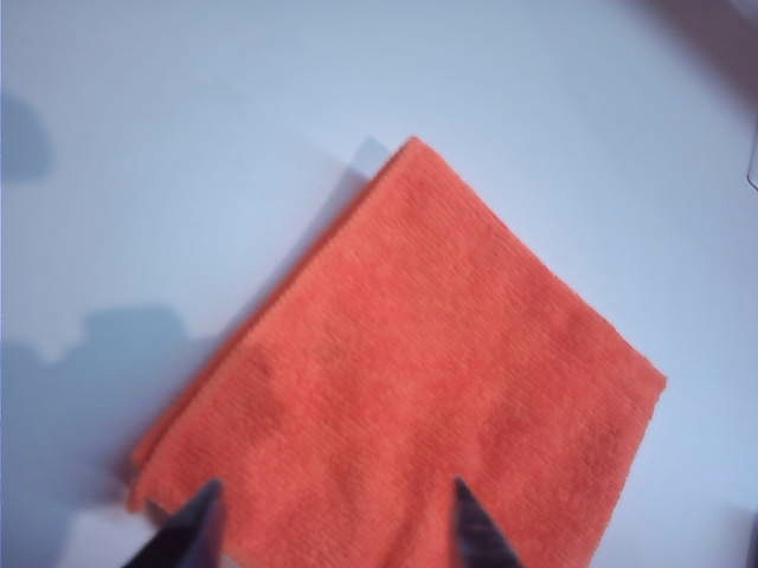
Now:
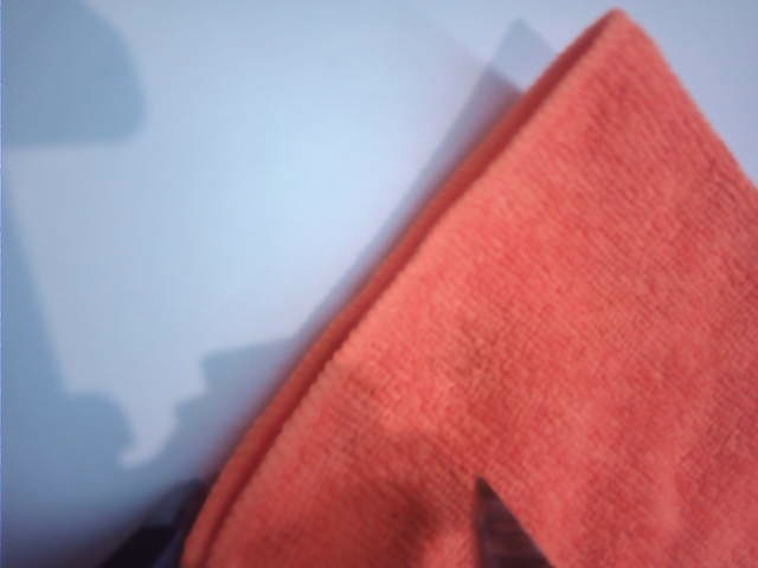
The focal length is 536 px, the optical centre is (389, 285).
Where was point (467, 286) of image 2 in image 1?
[327, 305]
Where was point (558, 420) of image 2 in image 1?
[390, 392]
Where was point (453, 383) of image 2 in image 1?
[320, 367]
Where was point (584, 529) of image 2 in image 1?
[411, 466]
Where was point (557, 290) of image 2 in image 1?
[389, 308]
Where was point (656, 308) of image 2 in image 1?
[459, 320]
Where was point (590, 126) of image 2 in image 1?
[404, 205]
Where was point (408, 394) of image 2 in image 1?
[288, 372]
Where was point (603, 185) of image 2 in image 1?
[417, 242]
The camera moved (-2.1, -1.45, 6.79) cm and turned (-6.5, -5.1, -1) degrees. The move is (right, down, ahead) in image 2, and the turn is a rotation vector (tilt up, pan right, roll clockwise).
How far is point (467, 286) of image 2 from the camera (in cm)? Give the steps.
Match in image 1: (327, 305)
Lens distortion: small
Corrected for the turn = (327, 305) rotated by (6.5, 5.1, 1) degrees = (375, 243)
Parallax in x = 375 - 467 = -92 px
Pixels from centre = 375 - 389 = -14 px
Depth = (focal length * move right - pixels from centre * move ahead) / parallax = (536 * (-2.1) - (-14) * 6.79) / (-92) = (-1125.6 - (-95.06)) / (-92) = -1030.54 / (-92) = 11.2 cm
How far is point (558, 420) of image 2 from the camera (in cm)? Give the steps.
Match in image 1: (390, 392)
Lens distortion: small
Corrected for the turn = (390, 392) rotated by (6.5, 5.1, 1) degrees = (436, 331)
Parallax in x = 436 - 558 = -122 px
Pixels from centre = 436 - 389 = 47 px
Depth = (focal length * move right - pixels from centre * move ahead) / parallax = (536 * (-2.1) - 47 * 6.79) / (-122) = (-1125.6 - 319.13) / (-122) = -1444.73 / (-122) = 11.8 cm
